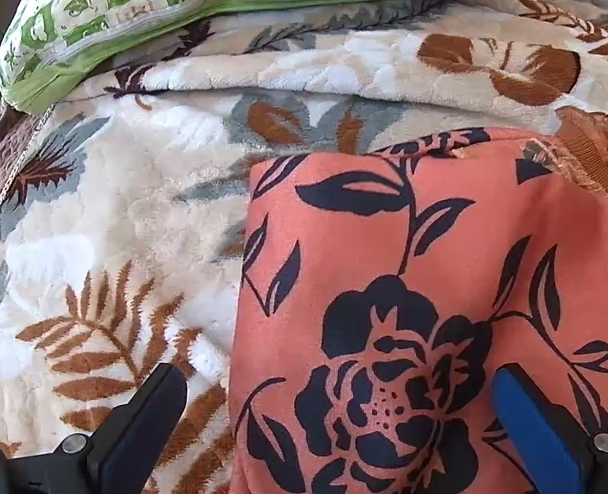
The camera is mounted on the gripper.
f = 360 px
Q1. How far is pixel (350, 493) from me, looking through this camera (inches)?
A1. 3.2

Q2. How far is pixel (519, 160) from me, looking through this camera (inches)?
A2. 4.3

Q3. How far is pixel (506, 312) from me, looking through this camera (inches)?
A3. 4.2

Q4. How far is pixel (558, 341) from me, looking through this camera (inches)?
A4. 4.1

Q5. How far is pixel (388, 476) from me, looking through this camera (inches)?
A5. 3.3

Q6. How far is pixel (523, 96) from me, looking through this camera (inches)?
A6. 7.1

